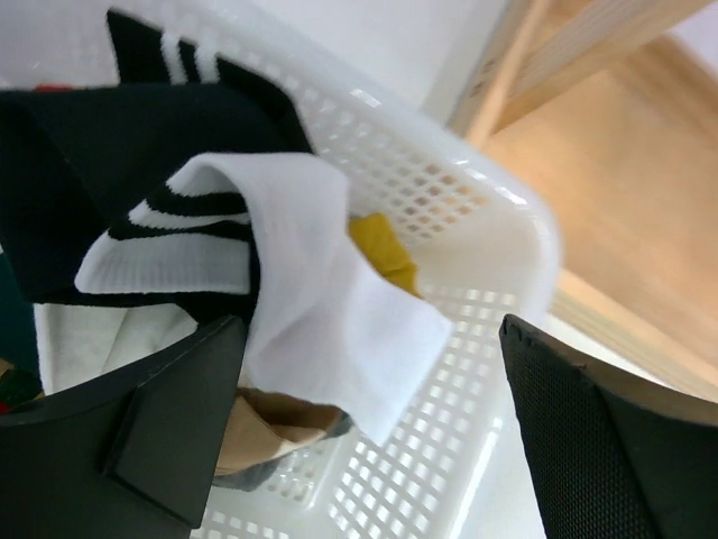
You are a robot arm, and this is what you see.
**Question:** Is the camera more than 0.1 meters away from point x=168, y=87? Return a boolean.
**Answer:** True

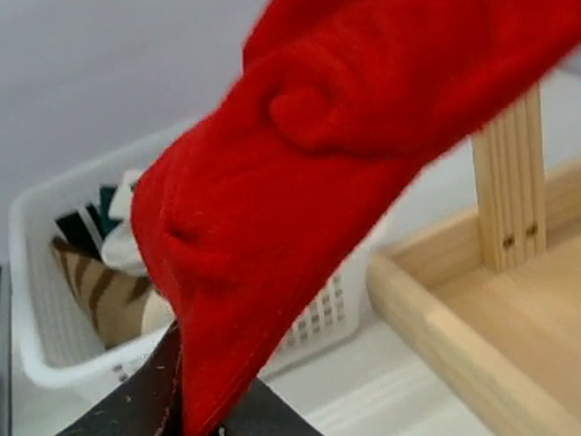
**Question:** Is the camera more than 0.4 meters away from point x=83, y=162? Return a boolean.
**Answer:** True

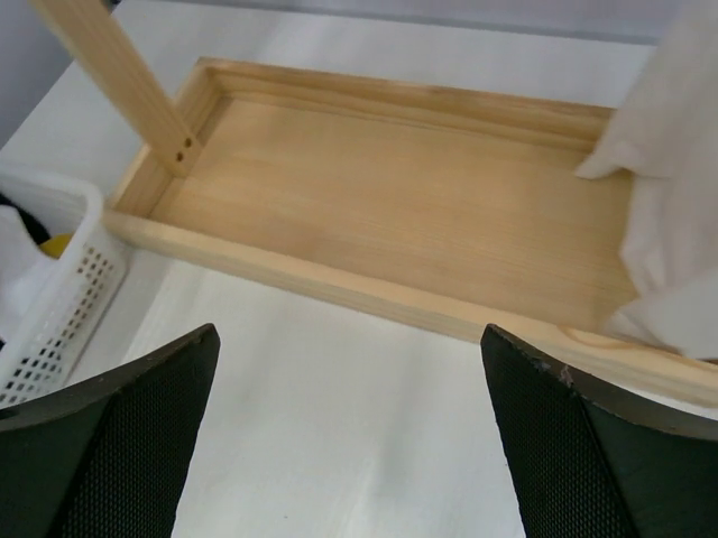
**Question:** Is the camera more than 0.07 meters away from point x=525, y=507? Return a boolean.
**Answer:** True

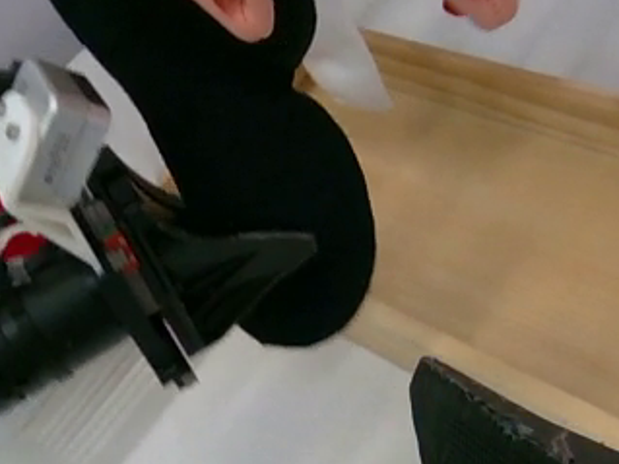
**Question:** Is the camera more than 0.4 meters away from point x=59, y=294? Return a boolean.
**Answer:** False

